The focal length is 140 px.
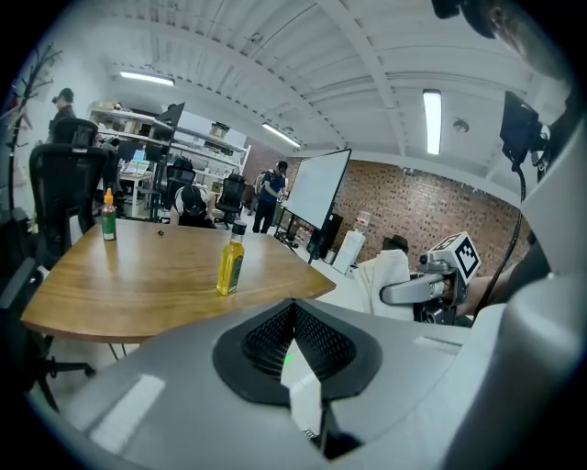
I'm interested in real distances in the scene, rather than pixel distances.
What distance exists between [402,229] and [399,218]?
0.661 feet

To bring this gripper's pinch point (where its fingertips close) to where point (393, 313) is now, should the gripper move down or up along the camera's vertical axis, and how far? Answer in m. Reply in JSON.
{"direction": "down", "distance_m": 0.070}

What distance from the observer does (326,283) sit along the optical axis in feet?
1.931

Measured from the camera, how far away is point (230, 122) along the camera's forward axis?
9.830 feet

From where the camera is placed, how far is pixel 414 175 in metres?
2.102

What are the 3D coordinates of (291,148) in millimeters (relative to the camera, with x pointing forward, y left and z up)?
(4481, 62, 2988)

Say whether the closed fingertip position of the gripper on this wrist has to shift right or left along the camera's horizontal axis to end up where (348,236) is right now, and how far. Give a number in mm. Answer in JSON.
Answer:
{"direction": "right", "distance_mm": 1087}

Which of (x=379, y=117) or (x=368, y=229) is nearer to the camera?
(x=379, y=117)

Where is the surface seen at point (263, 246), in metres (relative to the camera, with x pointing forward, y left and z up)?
(0.755, 0.162, -0.077)

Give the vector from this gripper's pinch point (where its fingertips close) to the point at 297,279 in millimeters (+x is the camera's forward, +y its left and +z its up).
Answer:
(439, -11, -138)

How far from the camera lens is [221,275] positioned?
0.329 m

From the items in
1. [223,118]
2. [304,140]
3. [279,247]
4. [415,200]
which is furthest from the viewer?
[304,140]

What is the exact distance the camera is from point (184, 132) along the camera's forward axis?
2.226 metres

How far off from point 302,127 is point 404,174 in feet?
8.805

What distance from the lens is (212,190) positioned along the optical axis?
312.3cm

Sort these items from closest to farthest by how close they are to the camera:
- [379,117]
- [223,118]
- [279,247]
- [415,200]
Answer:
[279,247] < [379,117] < [415,200] < [223,118]

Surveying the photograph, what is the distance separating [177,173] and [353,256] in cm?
349.1

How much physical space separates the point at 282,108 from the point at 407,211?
3.346 meters

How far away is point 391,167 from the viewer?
2.414m

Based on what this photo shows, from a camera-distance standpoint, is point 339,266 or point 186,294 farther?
point 339,266

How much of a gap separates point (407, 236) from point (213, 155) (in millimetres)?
4360

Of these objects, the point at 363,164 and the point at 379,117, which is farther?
the point at 363,164

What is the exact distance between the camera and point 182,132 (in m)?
2.219

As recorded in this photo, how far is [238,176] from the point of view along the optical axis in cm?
284.6

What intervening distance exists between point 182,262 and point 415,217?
3.160m

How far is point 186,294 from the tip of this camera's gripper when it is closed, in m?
0.339

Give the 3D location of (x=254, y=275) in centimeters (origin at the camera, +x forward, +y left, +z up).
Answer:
(47.5, 13.7, -15.5)
